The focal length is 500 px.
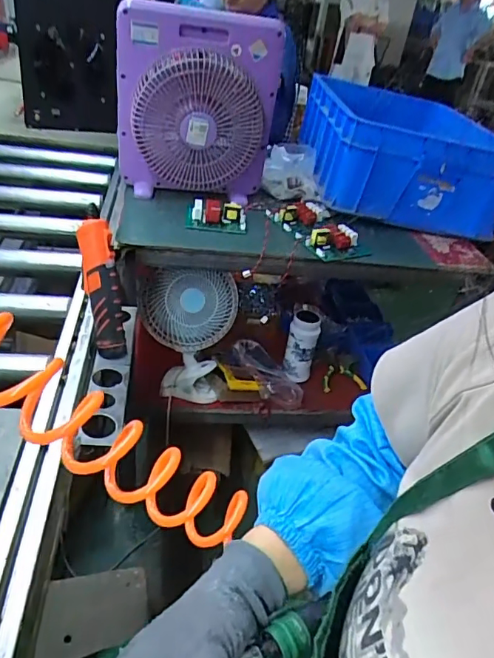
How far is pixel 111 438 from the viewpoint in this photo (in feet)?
1.91

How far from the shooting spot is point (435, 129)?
3.216 ft

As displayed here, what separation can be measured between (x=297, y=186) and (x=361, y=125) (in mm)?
211

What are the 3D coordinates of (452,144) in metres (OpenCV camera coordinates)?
(0.402, -0.360, 0.966)

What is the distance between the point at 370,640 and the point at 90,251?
569 mm

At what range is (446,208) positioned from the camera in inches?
40.76

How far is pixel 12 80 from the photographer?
1385mm

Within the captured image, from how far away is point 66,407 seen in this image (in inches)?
22.46

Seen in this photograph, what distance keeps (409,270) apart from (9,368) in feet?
2.41

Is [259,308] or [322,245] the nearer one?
[322,245]

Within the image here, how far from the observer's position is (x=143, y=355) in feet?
3.51

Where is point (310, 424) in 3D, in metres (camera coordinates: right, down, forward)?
(0.162, 0.244, 1.271)

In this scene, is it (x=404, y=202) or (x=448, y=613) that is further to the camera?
(x=404, y=202)

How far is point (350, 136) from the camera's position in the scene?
3.266 ft

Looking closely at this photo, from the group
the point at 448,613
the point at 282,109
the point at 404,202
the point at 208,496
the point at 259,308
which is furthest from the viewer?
the point at 282,109

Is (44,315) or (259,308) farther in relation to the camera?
(259,308)

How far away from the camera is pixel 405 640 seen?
0.21 m

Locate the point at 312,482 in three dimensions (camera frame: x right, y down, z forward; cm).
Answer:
(4.8, 11.4, 36.7)

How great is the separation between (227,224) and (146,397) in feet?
1.38

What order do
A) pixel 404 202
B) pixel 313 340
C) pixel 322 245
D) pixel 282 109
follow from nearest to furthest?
pixel 322 245 < pixel 404 202 < pixel 313 340 < pixel 282 109

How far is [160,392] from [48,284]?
0.36m

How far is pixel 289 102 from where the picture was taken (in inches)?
80.81

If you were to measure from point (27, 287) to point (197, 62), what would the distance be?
495mm
